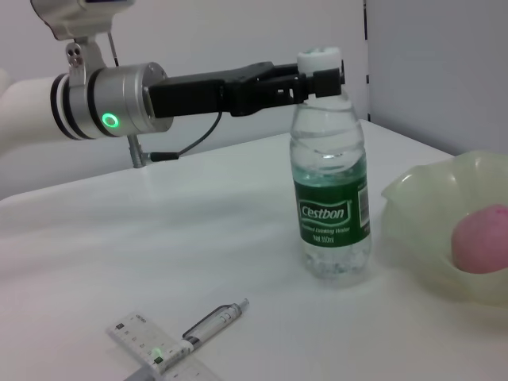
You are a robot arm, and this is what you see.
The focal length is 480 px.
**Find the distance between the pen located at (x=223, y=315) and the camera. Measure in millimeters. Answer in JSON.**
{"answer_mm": 377}

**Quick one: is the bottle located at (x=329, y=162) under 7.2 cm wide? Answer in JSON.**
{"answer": true}

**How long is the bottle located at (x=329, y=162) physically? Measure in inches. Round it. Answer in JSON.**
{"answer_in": 6}

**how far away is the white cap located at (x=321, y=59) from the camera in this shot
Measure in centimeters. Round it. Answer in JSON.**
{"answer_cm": 34}

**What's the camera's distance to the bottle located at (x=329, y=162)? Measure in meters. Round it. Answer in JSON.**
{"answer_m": 0.36}

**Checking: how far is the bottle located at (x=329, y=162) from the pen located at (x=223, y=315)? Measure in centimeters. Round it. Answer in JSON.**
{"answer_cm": 14}

